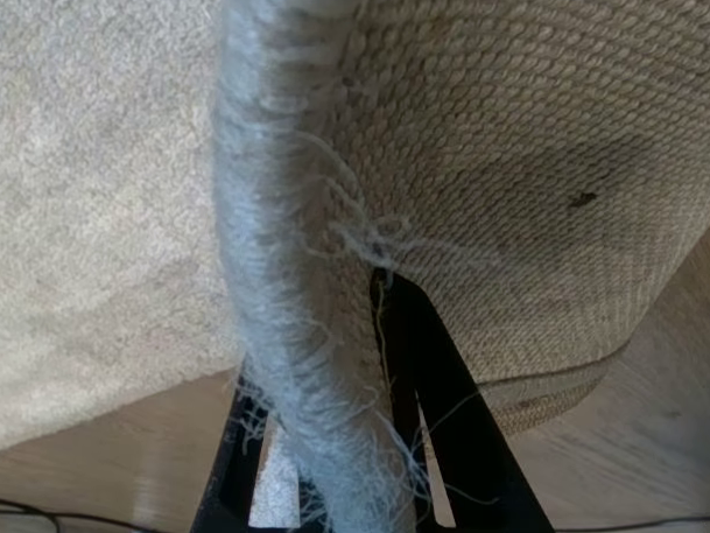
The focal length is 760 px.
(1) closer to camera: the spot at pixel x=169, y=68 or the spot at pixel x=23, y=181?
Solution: spot at pixel x=169, y=68
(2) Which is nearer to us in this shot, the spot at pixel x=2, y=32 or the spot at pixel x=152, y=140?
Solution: spot at pixel x=2, y=32
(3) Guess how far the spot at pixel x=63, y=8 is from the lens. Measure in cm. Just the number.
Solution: 26.8
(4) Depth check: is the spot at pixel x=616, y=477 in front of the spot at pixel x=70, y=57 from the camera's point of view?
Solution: No.
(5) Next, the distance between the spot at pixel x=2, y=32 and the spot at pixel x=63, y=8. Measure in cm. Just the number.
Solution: 2.7
